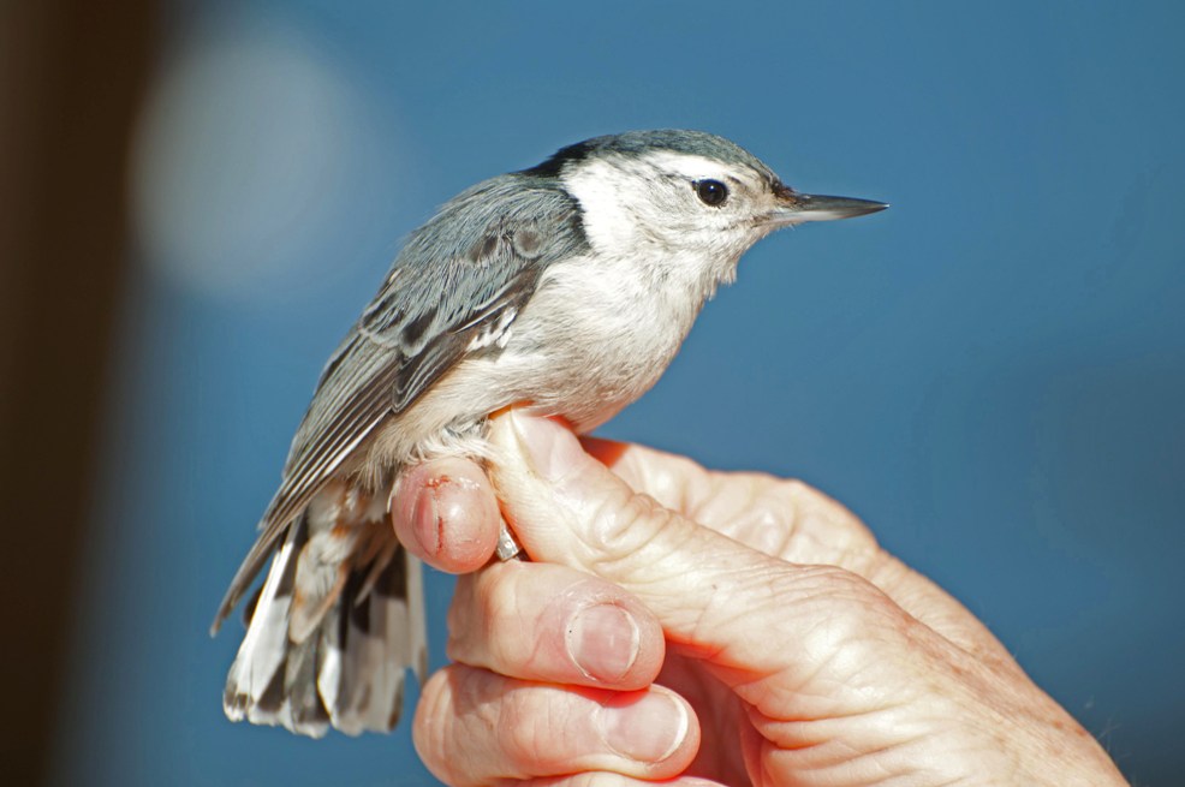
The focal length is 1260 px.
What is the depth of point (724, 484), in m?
0.218
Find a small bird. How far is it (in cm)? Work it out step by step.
Location: (466, 356)
Edge pixels: (226, 711), (702, 135)
Span in the image = √((702 - 226)² + (711 - 135)²) = 747 px
Real span ≈ 11.5 cm
Depth = focal length × real span / span in the image = 1260 × 11.5 / 747 = 19.4 cm
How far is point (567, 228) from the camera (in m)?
0.189
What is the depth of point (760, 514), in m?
0.213
